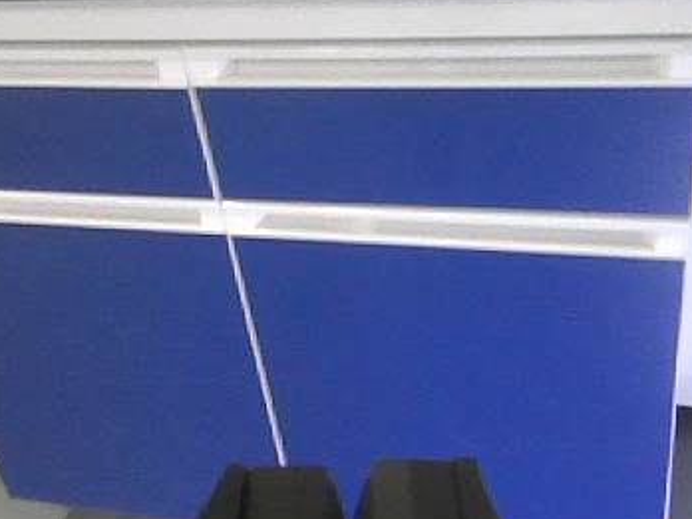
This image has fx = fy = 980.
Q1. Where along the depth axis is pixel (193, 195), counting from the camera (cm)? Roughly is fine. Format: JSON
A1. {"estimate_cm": 87}

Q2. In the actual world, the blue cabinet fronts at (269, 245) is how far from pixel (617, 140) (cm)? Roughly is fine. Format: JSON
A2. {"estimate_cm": 32}

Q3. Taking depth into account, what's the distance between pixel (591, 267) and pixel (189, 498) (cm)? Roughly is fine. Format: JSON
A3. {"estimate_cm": 58}

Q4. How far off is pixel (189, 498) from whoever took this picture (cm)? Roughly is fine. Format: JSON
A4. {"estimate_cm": 113}

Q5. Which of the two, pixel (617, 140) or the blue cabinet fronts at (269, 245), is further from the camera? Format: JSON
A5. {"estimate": "blue cabinet fronts at (269, 245)"}

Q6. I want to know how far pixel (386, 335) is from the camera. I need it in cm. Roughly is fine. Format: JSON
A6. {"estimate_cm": 90}

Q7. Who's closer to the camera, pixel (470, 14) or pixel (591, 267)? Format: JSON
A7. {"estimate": "pixel (470, 14)"}

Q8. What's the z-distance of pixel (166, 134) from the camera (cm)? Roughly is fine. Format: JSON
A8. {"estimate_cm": 83}

